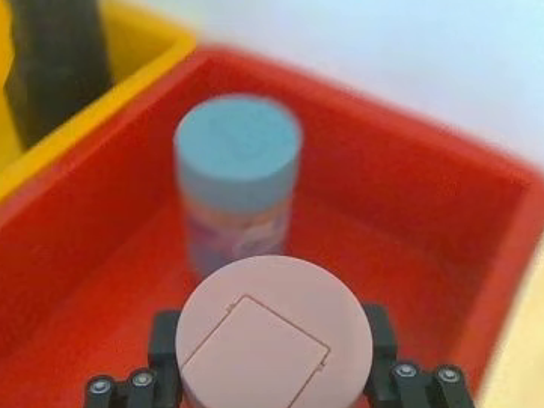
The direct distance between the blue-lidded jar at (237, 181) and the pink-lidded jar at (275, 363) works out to eighty-five millimetres.
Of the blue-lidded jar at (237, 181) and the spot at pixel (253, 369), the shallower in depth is the spot at pixel (253, 369).
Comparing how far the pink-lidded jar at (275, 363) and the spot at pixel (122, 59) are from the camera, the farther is the spot at pixel (122, 59).
